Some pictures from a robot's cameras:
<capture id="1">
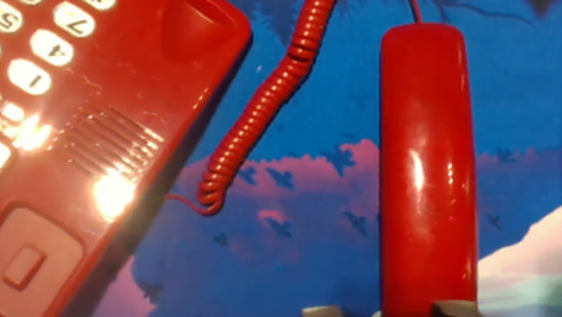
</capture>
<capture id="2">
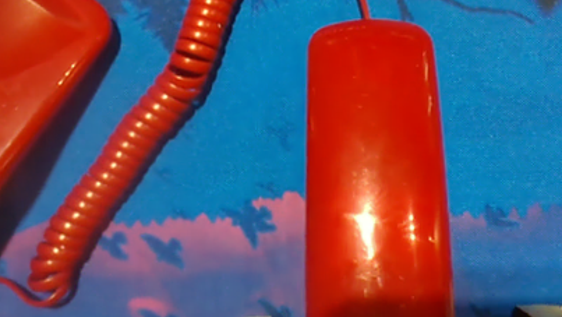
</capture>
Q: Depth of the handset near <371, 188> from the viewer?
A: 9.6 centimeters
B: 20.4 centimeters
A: B
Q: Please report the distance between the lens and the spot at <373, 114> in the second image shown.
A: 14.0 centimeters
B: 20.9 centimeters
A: B
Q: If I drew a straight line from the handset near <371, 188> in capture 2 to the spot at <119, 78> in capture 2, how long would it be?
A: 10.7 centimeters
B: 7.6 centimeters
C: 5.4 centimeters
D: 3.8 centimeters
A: A
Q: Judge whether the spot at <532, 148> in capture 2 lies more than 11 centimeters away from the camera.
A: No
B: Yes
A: B
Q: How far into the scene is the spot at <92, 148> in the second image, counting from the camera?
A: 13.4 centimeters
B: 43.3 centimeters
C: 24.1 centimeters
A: C
